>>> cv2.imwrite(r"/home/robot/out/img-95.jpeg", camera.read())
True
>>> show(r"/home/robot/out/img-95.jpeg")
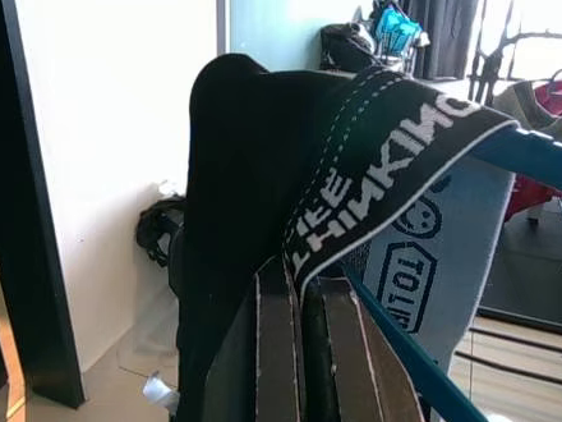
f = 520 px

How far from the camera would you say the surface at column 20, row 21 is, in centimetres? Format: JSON {"answer_cm": 88}
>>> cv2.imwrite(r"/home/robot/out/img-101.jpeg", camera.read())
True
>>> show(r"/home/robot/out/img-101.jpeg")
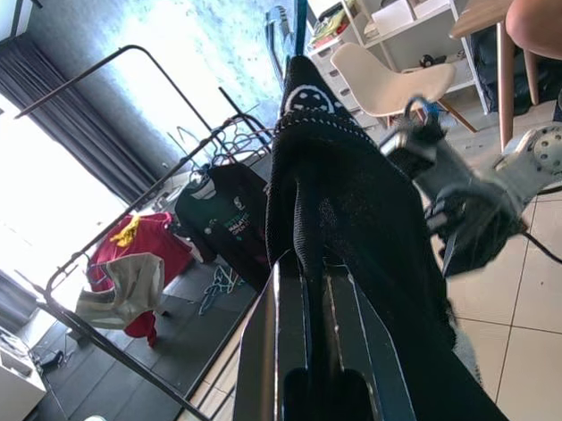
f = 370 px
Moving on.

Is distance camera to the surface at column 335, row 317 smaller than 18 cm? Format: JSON {"answer": true}
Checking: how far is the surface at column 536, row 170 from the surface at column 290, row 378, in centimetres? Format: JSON {"answer_cm": 39}
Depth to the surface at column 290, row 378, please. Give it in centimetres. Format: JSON {"answer_cm": 6}
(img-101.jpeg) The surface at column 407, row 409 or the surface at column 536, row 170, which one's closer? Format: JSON {"answer": "surface at column 407, row 409"}
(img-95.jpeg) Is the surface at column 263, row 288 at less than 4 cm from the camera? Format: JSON {"answer": false}
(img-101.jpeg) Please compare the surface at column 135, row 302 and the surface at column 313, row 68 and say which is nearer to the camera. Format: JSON {"answer": "surface at column 313, row 68"}
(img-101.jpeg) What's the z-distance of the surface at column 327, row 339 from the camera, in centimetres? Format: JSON {"answer_cm": 7}
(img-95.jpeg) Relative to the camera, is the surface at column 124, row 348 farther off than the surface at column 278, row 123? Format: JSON {"answer": true}
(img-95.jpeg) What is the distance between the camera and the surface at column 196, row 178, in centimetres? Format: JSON {"answer_cm": 14}
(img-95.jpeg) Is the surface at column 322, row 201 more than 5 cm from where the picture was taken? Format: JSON {"answer": true}
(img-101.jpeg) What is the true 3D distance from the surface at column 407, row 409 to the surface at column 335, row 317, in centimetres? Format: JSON {"answer_cm": 2}
